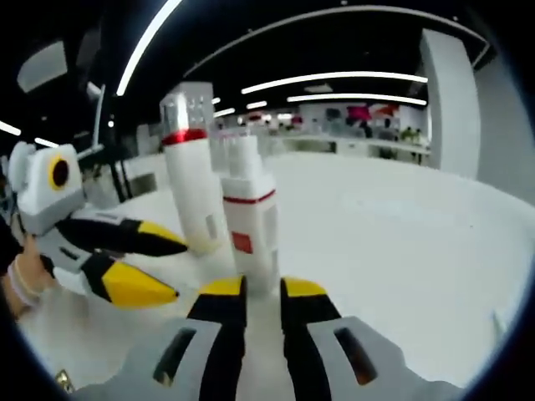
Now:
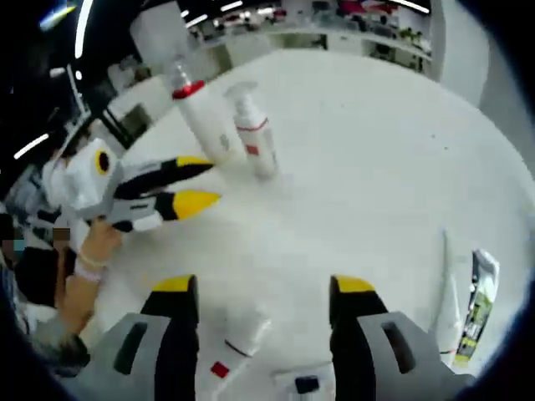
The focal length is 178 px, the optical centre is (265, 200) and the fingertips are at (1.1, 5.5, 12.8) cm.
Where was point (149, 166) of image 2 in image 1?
[109, 216]
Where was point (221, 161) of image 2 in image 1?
[200, 252]
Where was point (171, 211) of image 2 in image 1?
[100, 284]
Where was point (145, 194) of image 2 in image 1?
[96, 250]
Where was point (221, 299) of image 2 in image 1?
out of view
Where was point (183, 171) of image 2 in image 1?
[144, 242]
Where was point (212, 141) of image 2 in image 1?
[195, 217]
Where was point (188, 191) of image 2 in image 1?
[129, 267]
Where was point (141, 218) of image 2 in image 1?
[63, 269]
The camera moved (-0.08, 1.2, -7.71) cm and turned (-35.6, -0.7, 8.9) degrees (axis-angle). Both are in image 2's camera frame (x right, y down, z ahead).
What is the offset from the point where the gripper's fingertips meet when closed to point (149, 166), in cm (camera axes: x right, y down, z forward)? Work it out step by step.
Same point in image 1: (109, 216)
Lens distortion: too large to triangulate
Depth ≈ 19.4 cm
Right of the camera ≈ -15.2 cm
Down from the camera ≈ -4.5 cm
From the fingertips = (right, down, depth) - fingertips = (-15.2, -4.5, 19.4) - (1.1, 5.5, 12.8) = (-16.3, -10.0, 6.6) cm
Between the fingers? no
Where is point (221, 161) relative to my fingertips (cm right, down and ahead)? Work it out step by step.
Same point in image 1: (200, 252)
Lens distortion: small
Without the rotation = (200, 252) rotated by (35.6, 0.7, -8.9) degrees = (202, 148)
Parallax in x = 202 - 221 = -19 px
Pixels from centre = 202 - 265 = -63 px
Depth = (focal length · move right - pixels from centre · move ahead) / parallax = (178 · (-0.08) - (-63) · (-7.71)) / (-19) = (-14.24 - 485.73) / (-19) = -499.97 / (-19) = 26.3 cm
Right of the camera ≈ -6.8 cm
Down from the camera ≈ -6.0 cm
From the fingertips = (right, down, depth) - fingertips = (-6.8, -6.0, 26.3) - (1.1, 5.5, 12.8) = (-7.9, -11.5, 13.5) cm
Between the fingers? no
